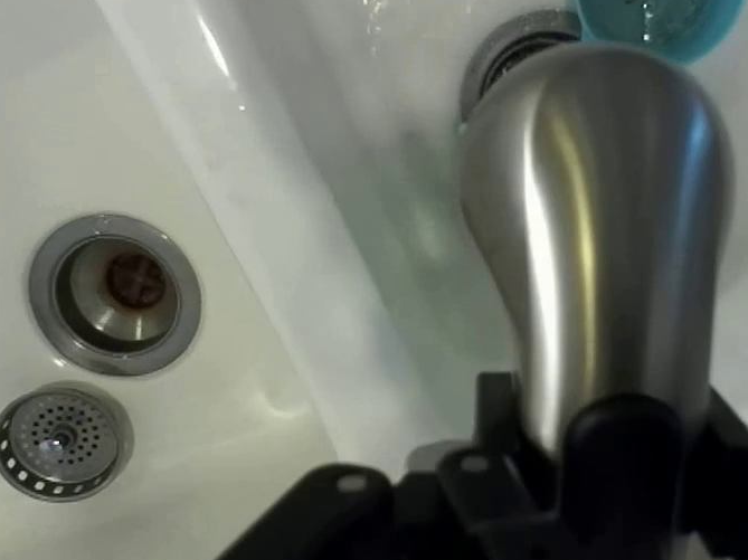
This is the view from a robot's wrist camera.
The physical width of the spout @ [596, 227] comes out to 1.7 in.
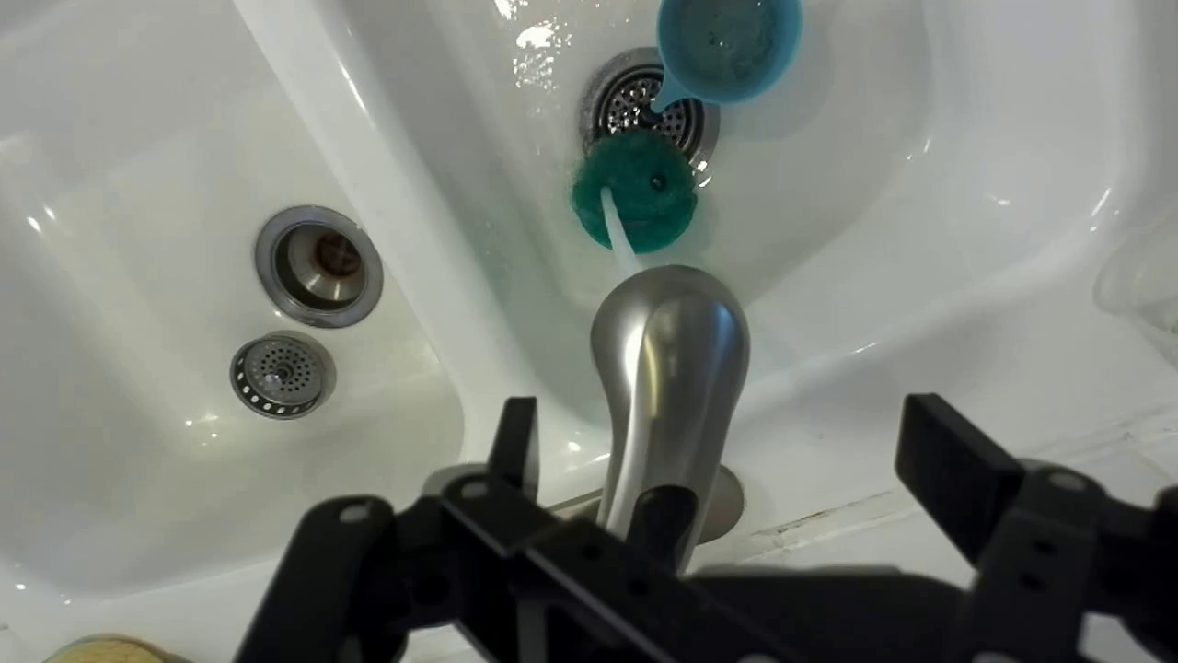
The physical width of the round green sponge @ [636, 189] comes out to 4.0 in.
